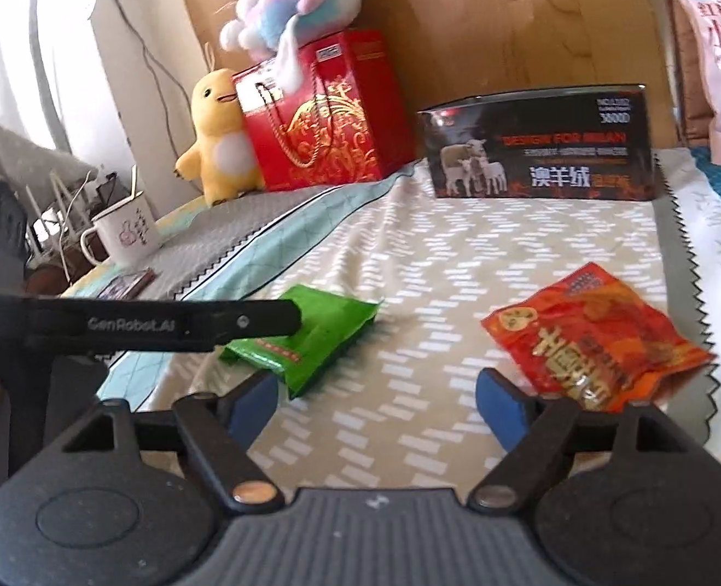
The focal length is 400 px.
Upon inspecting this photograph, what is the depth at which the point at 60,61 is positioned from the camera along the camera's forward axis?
0.69 metres

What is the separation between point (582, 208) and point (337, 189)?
30.1 centimetres

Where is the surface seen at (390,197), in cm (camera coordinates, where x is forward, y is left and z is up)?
(39.1, -2.9, 9.4)

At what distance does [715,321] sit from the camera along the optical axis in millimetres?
129

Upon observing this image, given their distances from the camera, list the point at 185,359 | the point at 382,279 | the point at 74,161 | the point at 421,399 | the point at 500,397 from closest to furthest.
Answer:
the point at 500,397 → the point at 421,399 → the point at 185,359 → the point at 382,279 → the point at 74,161

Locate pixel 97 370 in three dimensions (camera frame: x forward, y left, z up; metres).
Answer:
(0.167, 0.129, -0.039)

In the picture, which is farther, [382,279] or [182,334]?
[382,279]

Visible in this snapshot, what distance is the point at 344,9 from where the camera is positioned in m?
0.42

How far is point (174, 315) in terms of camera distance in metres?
0.15

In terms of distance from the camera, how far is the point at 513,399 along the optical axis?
0.332ft

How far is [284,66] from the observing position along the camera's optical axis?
1.391 ft

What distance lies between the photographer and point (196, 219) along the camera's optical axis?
0.58 metres

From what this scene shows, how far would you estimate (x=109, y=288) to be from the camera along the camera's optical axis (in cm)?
43.6

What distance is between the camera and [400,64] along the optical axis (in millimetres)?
501

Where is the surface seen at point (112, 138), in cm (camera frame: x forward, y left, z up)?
(74.2, 55.8, 33.9)

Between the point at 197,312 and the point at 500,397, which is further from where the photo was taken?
the point at 197,312

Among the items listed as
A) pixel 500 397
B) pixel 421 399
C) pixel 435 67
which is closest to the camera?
pixel 500 397

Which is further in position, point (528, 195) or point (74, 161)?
point (74, 161)

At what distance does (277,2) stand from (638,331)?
0.49m

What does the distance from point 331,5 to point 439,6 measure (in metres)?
0.14

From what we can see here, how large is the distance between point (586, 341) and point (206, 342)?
0.497 feet

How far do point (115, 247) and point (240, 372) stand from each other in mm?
398

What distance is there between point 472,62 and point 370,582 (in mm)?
546
